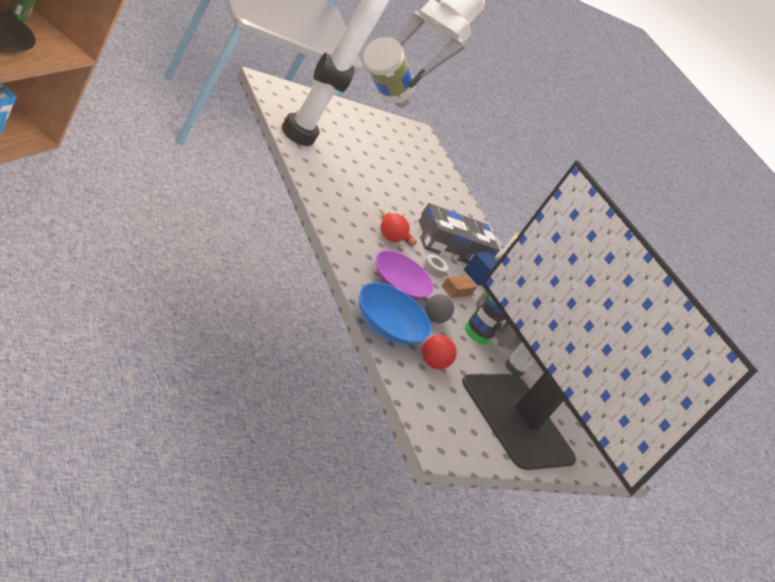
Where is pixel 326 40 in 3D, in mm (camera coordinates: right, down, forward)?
(-185, -766, 3272)

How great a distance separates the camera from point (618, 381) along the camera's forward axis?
1.812 meters

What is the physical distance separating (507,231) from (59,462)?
2.297 m

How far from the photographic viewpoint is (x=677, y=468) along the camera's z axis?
3428 millimetres

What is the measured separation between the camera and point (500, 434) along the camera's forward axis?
6.233 ft

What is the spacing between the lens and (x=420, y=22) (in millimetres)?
1946

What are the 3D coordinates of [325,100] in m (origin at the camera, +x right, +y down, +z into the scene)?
(-0.134, -0.408, 2.290)

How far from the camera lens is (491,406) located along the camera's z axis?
1.950 m

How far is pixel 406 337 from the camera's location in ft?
6.501

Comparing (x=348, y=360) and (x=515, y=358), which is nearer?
(x=515, y=358)

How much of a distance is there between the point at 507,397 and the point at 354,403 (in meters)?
0.857

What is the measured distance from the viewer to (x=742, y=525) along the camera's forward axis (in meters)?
3.377

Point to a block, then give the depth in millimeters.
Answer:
[480, 267], 2277 millimeters

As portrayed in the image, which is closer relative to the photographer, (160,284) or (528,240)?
(528,240)

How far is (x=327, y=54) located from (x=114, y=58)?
1.463 m

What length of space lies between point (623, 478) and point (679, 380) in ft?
0.653

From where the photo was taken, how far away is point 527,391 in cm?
205.5

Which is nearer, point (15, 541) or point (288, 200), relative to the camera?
point (15, 541)
